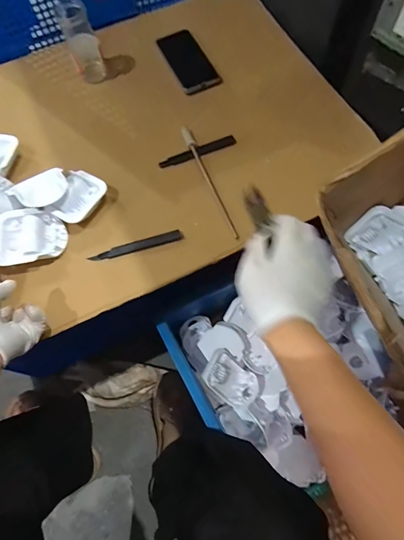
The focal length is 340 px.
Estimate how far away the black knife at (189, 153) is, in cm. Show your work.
Opposite edges: (158, 165), (235, 138)
Physical size across the view ≈ 14.4 cm
Size in pixels = sqrt((235 - 158)^2 + (165 - 138)^2) = 82 px
Distance from the camera = focal length * physical size / size in pixels = 340 * 14.4 / 82 = 59.7 cm
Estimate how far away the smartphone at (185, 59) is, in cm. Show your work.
Opposite edges: (172, 33), (205, 90)
Physical size across the view ≈ 12.9 cm
Size in pixels = sqrt((205 - 172)^2 + (90 - 33)^2) = 66 px
Distance from the camera = focal length * physical size / size in pixels = 340 * 12.9 / 66 = 66.5 cm
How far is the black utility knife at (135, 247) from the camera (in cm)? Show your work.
Opposite edges: (88, 260), (182, 234)
Physical size across the view ≈ 15.4 cm
Size in pixels = sqrt((182 - 88)^2 + (260 - 234)^2) = 98 px
Distance from the camera = focal length * physical size / size in pixels = 340 * 15.4 / 98 = 53.4 cm
